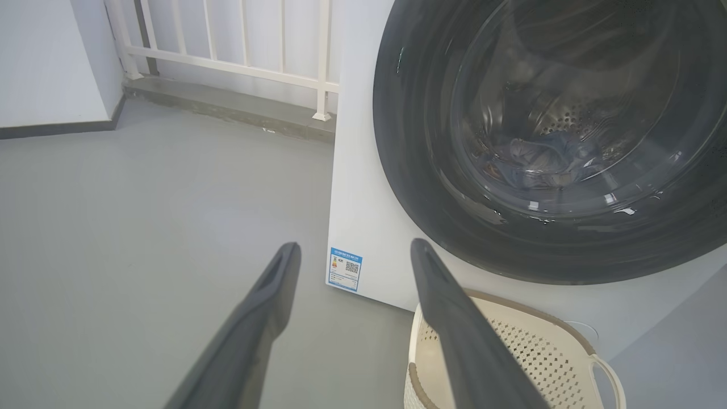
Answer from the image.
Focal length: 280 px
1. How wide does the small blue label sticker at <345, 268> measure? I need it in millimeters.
66 millimeters
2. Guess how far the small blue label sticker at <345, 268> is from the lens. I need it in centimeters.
It's roughly 57.5 centimeters from the lens.
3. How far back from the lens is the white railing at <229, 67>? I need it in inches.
48.5 inches or so.
